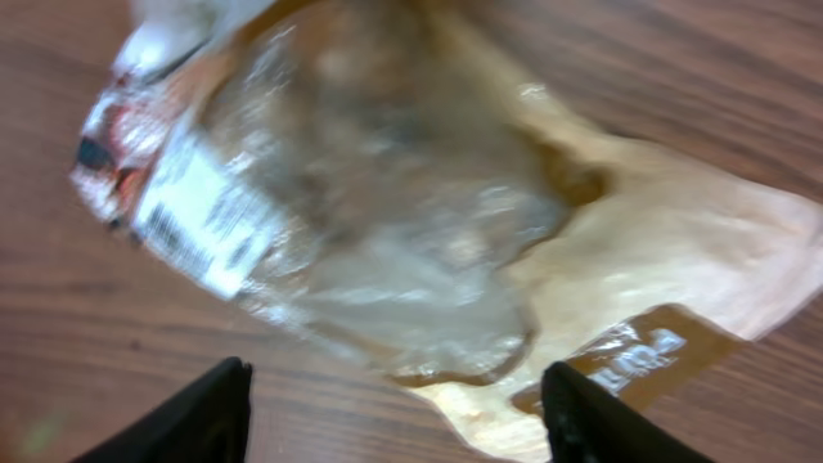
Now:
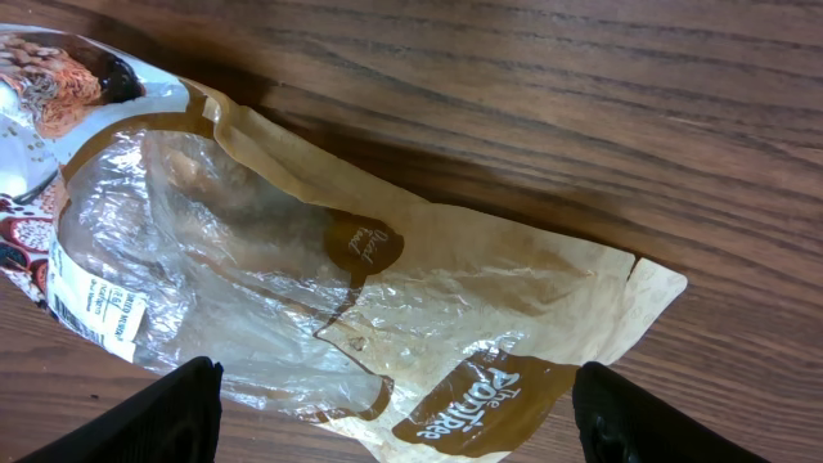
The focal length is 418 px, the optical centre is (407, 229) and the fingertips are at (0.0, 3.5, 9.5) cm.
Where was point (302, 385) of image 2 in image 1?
[417, 341]
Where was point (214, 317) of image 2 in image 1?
[365, 244]
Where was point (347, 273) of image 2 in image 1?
[561, 196]
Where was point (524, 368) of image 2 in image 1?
[693, 332]
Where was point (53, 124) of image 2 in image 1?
out of view
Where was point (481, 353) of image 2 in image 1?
[660, 310]
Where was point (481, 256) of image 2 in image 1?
[694, 199]
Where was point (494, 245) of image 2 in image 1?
[703, 189]
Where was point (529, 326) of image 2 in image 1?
[727, 281]
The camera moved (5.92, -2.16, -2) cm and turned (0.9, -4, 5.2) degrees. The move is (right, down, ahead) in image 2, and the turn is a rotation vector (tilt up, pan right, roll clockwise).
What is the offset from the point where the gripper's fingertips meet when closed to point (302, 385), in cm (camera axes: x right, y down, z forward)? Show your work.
Same point in image 1: (417, 341)
Lens distortion: small
Corrected for the turn = (417, 341) rotated by (-0.9, 4, -5.2) degrees = (457, 346)
Disparity in x = 457 - 302 = 155 px
Pixels from centre = 457 - 407 = 50 px
Depth = (focal length * move right - pixels from centre * move ahead) / disparity = (418 * 5.92 - 50 * (-2)) / 155 = (2474.56 - (-100)) / 155 = 2574.56 / 155 = 16.6 cm
Right of the camera = (x - centre x) * depth / focal length = (302 - 407) * 16.6 / 418 = -4.2 cm
Down from the camera = (y - centre y) * depth / focal length = (385 - 229) * 16.6 / 418 = 6.2 cm
From the fingertips = (right, down, depth) - fingertips = (-4.2, 6.2, 16.6) - (0.0, 3.5, 9.5) = (-4.2, 2.7, 7.1) cm
Would closing now pinch that exact spot? no
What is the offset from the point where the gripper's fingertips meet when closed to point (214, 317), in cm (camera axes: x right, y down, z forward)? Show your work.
Same point in image 1: (365, 244)
Lens distortion: small
Corrected for the turn = (365, 244) rotated by (-0.9, 4, -5.2) degrees = (396, 253)
Disparity in x = 396 - 214 = 182 px
Pixels from centre = 396 - 407 = -11 px
Depth = (focal length * move right - pixels from centre * move ahead) / disparity = (418 * 5.92 - (-11) * (-2)) / 182 = (2474.56 - 22) / 182 = 2452.56 / 182 = 13.5 cm
Right of the camera = (x - centre x) * depth / focal length = (214 - 407) * 13.5 / 418 = -6.2 cm
Down from the camera = (y - centre y) * depth / focal length = (317 - 229) * 13.5 / 418 = 2.8 cm
From the fingertips = (right, down, depth) - fingertips = (-6.2, 2.8, 13.5) - (0.0, 3.5, 9.5) = (-6.2, -0.7, 4.0) cm
Would closing now pinch that exact spot? no
